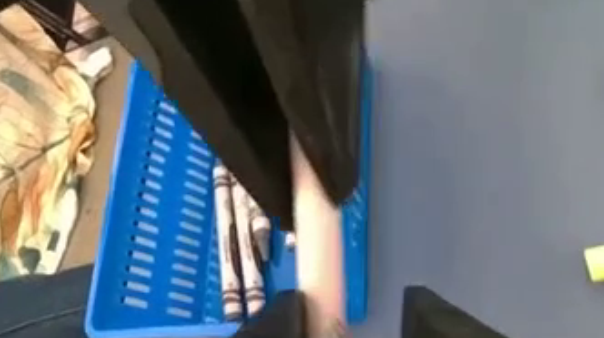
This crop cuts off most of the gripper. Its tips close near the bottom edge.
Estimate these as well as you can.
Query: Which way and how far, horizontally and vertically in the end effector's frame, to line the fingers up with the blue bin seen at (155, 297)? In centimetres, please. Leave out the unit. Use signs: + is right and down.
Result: (-7.3, 7.0)
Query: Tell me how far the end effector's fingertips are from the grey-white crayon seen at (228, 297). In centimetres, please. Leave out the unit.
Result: 16.0
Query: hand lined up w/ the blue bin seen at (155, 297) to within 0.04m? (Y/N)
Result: N
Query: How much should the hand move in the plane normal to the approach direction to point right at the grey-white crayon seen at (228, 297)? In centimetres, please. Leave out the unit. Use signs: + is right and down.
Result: (-4.0, 6.8)
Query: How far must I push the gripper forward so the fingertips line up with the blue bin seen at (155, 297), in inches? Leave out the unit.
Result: 5.6
